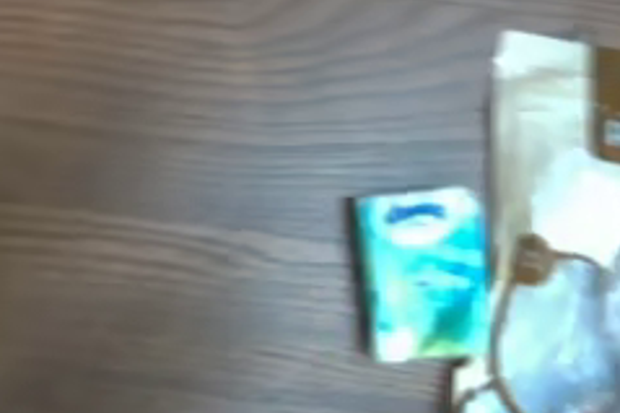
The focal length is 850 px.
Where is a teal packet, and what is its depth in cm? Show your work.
Position in the image: (416, 227)
Edges: (417, 192), (429, 355)
Apparent size = √((429 - 417)² + (355 - 192)²) = 163 px
Physical size ≈ 7.2 cm
Distance = focal length × physical size / apparent size = 850 × 7.2 / 163 = 37.5 cm
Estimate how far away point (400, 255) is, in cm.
37.7
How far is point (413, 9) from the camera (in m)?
0.418
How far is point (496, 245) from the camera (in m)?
0.402
